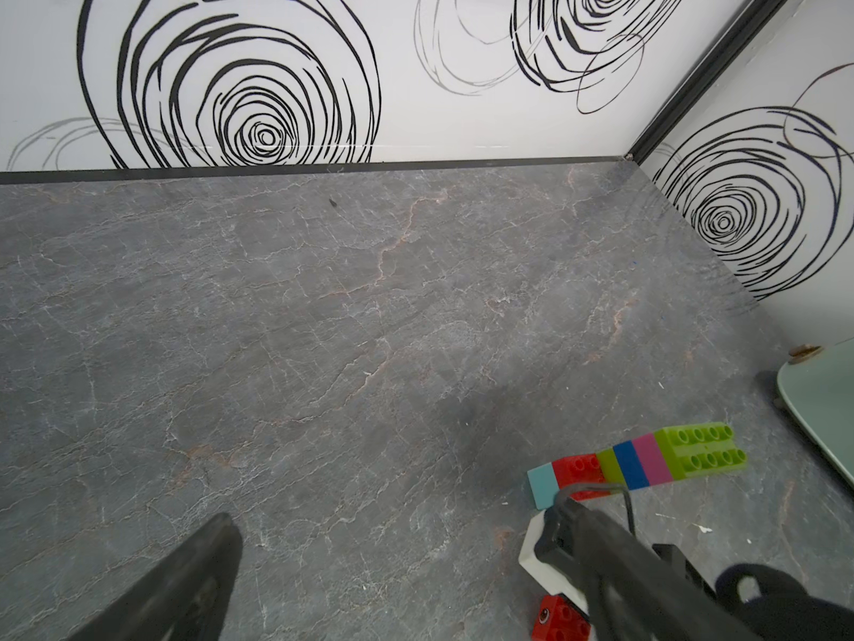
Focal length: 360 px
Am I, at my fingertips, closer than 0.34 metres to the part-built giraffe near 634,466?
Yep
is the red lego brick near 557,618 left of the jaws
Nope
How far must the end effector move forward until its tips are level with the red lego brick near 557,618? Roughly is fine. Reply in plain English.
In the pointing direction, the distance still to close between the jaws and the red lego brick near 557,618 is 0.08 metres.
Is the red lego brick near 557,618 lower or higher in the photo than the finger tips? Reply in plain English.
The red lego brick near 557,618 is lower in the photo.
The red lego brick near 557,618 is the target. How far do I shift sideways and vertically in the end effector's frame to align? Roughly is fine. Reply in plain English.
To line the gripper up with the red lego brick near 557,618 in its own frame, it should move 0.11 metres right and 0.22 metres down.
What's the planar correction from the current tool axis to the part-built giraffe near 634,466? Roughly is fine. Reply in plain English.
Aligning the claw with the part-built giraffe near 634,466 in the gripper's frame takes 0.17 metres right and 0.12 metres down.
